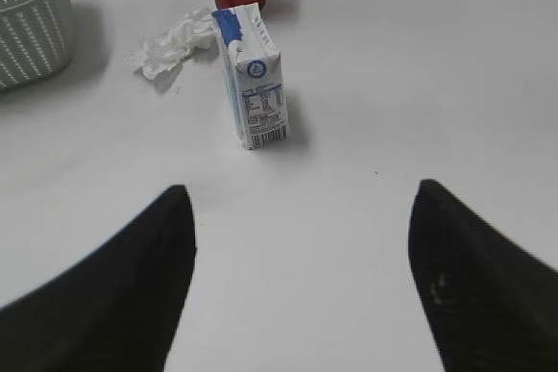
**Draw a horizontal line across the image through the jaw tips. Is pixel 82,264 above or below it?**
Below

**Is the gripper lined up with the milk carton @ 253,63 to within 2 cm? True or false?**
False

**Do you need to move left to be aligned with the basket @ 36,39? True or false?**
True

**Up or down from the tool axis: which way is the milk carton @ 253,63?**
Down

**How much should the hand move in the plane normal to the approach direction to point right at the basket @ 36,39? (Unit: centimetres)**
21.6 cm to the left, 2.6 cm down

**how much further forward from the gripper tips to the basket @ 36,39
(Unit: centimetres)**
29.3 cm

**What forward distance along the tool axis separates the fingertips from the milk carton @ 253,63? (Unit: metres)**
0.214 m

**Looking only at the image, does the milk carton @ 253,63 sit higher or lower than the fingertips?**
Higher

